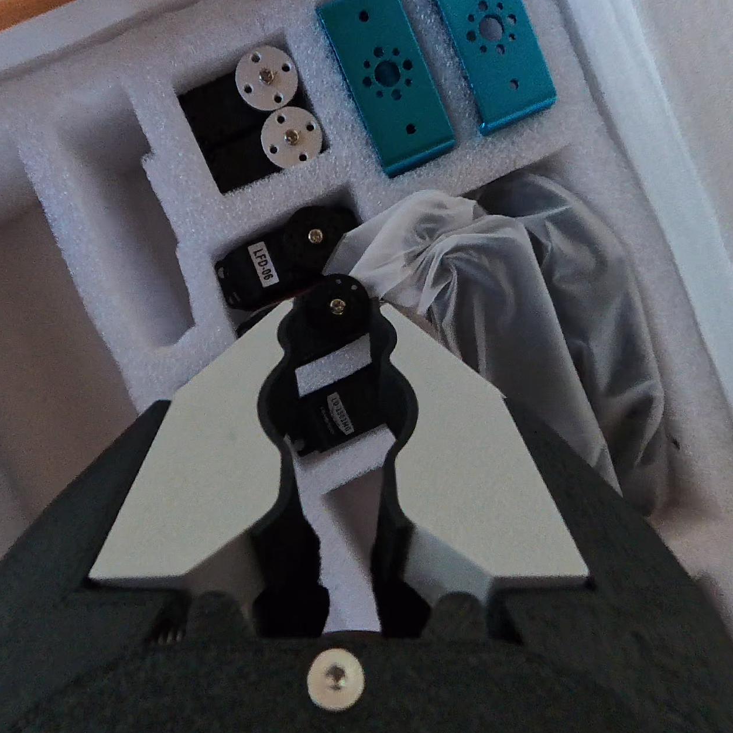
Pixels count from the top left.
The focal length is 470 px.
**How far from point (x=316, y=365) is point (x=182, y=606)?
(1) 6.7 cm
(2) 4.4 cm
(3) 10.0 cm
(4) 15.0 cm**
(3) 10.0 cm

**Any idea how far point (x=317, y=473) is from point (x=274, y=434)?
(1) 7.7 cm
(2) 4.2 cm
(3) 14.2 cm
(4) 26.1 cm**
(1) 7.7 cm

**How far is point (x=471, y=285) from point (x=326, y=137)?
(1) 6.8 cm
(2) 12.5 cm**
(1) 6.8 cm

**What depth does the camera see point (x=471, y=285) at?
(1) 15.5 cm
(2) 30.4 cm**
(1) 15.5 cm

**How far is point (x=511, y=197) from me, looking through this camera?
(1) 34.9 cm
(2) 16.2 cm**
(2) 16.2 cm

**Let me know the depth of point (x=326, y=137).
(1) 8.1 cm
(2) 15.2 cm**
(2) 15.2 cm

